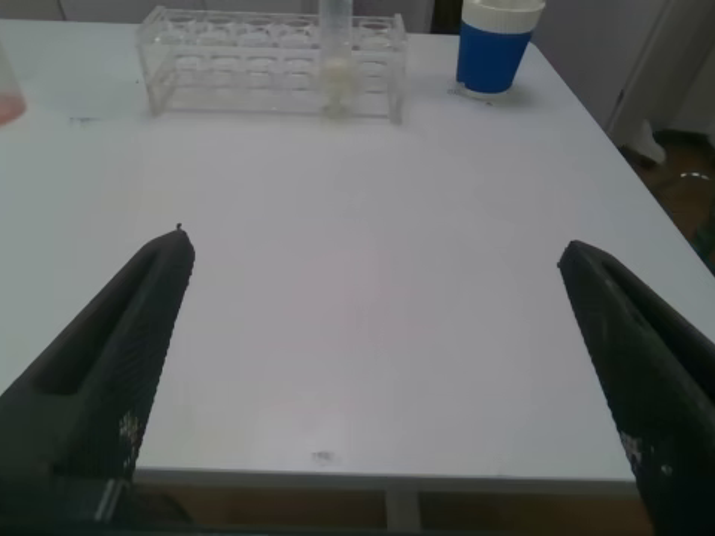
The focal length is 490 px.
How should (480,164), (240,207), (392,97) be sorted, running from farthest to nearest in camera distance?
(392,97) > (480,164) > (240,207)

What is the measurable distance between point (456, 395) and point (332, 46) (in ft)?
1.10

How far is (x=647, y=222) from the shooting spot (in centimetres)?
37.6

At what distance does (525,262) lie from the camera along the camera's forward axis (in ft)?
1.10

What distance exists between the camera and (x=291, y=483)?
22.4 cm

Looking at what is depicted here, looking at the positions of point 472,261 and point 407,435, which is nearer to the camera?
point 407,435

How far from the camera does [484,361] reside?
0.27m

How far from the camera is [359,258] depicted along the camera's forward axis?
1.078 feet

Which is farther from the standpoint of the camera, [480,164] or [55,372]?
[480,164]

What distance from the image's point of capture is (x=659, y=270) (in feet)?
1.11

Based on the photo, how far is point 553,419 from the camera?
251 millimetres

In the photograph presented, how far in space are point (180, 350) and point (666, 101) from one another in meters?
1.99

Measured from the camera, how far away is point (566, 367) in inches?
10.81

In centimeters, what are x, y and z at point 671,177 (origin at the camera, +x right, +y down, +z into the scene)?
(107.8, -31.0, 170.3)

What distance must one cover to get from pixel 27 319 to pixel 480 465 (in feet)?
0.87

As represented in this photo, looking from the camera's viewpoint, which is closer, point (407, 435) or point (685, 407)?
point (685, 407)

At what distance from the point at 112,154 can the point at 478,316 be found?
1.075 ft

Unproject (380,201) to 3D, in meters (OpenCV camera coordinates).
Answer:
(0.018, -0.051, 0.376)

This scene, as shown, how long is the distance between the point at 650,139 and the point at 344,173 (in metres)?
1.72

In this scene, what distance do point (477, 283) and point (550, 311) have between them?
0.05m

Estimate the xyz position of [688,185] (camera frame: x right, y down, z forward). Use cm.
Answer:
(112.0, -27.9, 167.6)

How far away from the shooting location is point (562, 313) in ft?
1.00

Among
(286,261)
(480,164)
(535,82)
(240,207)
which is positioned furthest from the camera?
(535,82)
